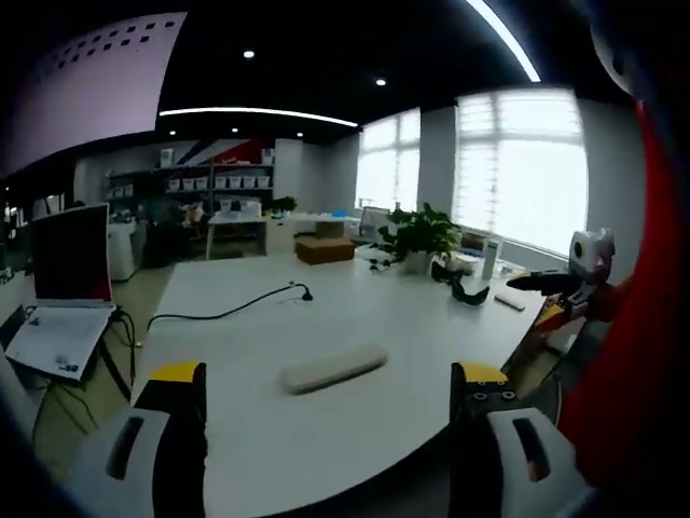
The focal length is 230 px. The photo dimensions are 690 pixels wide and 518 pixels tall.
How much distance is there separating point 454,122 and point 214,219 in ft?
12.410

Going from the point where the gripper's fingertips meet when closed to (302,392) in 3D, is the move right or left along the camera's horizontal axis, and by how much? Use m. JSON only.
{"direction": "left", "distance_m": 0.067}

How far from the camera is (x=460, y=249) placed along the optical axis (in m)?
1.839

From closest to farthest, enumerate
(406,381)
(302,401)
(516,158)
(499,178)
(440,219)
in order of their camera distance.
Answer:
(302,401)
(406,381)
(440,219)
(516,158)
(499,178)

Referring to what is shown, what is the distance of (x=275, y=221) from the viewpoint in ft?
10.264

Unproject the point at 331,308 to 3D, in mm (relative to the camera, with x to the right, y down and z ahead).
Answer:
(-23, 153, 742)

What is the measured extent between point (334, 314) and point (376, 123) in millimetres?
4683

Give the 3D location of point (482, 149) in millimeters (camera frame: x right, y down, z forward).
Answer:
(1799, -1397, 2185)

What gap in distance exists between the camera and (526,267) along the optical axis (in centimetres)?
183.3

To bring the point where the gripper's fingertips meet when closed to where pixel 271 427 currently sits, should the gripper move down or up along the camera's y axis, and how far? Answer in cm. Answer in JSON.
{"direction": "down", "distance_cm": 22.6}

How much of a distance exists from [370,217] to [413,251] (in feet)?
8.688

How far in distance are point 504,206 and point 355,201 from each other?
133.41 inches

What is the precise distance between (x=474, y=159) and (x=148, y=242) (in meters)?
5.416

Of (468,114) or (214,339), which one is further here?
(468,114)

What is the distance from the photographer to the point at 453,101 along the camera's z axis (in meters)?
2.335

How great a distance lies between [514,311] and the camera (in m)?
0.733

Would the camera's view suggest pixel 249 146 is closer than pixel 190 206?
No

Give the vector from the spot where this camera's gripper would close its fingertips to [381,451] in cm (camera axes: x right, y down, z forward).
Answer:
(6.9, 24.7, 13.7)

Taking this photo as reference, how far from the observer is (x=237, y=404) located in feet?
1.078

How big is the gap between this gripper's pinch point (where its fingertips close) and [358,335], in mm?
499

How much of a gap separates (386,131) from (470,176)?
2.212 m

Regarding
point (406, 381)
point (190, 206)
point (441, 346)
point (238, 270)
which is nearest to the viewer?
point (406, 381)

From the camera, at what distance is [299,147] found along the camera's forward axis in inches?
228.45

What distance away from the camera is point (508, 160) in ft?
6.233

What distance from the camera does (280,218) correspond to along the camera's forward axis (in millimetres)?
3245

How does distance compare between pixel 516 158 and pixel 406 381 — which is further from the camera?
pixel 516 158

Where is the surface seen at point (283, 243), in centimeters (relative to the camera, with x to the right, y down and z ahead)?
(-79.9, -26.1, 322.2)
